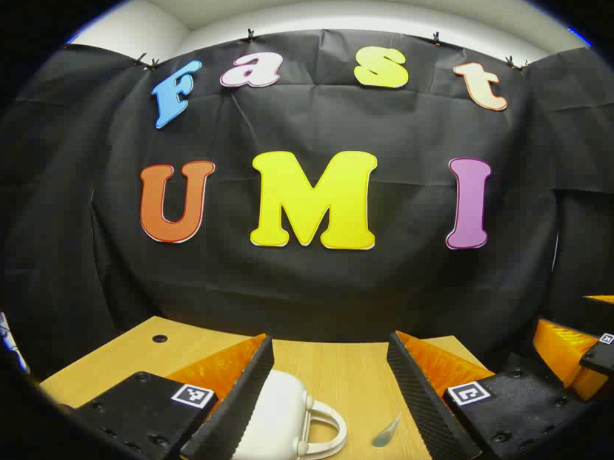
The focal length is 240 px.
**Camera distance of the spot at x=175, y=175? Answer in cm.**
roughly 65.5 cm

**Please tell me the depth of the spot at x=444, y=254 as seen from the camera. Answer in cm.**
roughly 56.1 cm

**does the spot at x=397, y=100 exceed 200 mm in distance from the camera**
yep

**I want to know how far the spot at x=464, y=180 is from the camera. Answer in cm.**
roughly 54.1 cm

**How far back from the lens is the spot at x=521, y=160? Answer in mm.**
roughly 495 mm

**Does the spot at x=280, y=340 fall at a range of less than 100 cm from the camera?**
yep

